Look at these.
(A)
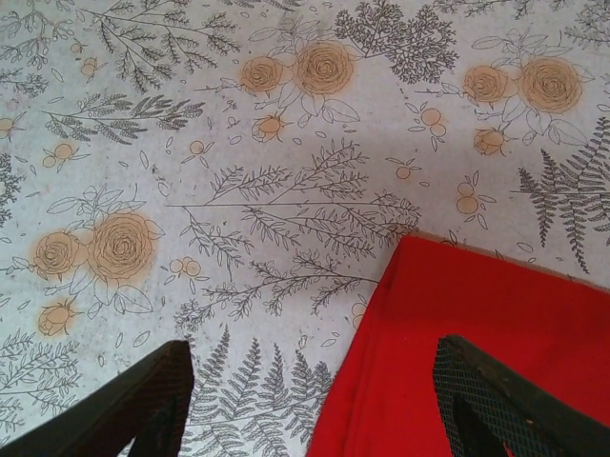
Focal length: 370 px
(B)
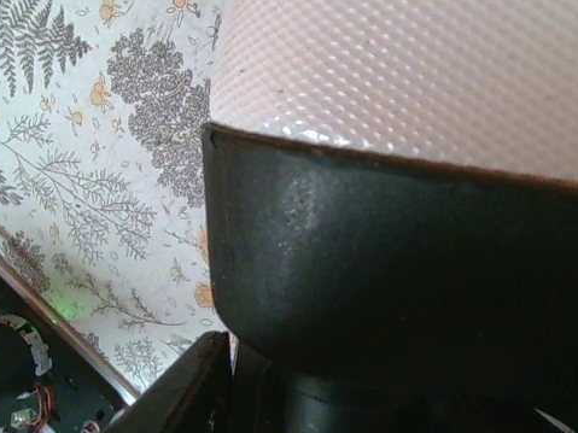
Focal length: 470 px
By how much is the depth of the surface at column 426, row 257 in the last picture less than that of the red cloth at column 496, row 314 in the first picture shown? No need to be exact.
15 cm

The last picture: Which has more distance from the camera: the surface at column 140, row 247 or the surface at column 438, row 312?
the surface at column 140, row 247

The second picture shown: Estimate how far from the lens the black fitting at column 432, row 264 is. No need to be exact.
5 cm

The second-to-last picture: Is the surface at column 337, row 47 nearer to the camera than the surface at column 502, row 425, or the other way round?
the surface at column 502, row 425

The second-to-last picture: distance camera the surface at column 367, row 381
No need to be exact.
19 cm

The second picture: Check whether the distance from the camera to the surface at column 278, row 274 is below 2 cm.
no

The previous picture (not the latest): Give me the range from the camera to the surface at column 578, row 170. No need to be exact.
22 cm

